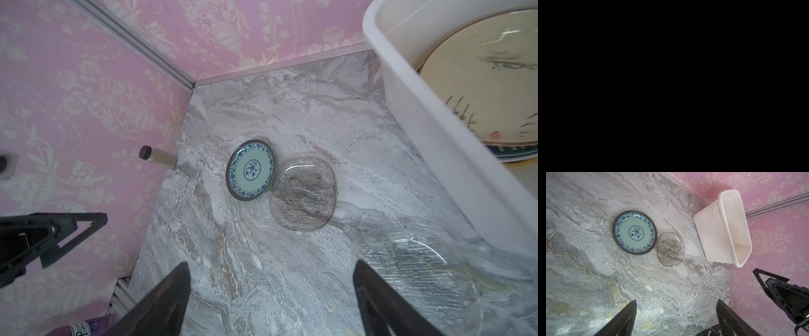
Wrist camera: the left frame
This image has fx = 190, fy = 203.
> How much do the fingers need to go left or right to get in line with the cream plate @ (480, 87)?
About 30 cm to the right, I think.
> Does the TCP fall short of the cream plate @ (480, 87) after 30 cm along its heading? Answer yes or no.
No
